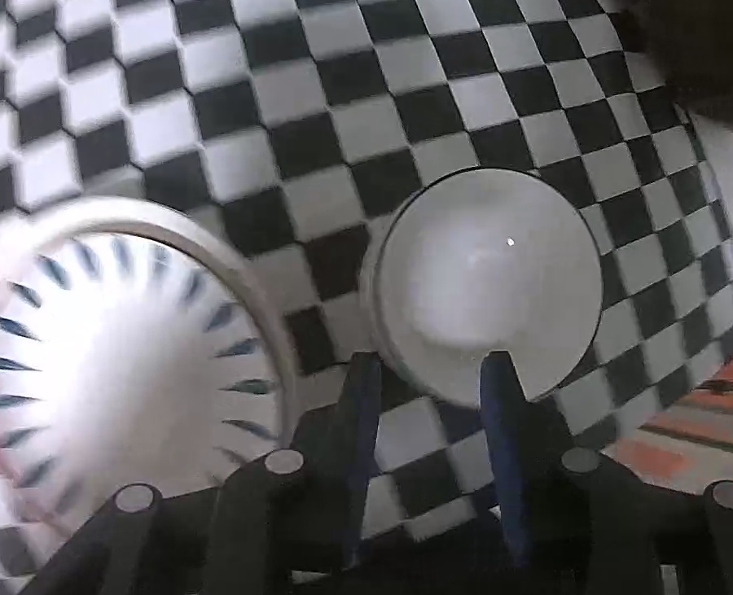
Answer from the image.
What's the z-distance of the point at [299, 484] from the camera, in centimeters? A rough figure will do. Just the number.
8
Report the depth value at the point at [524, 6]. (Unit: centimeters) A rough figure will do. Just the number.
33
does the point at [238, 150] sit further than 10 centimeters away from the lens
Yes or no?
yes
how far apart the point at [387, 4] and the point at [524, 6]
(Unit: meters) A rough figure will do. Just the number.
0.12
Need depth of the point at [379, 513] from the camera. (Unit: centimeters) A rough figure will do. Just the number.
31
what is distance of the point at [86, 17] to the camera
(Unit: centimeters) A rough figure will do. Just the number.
27
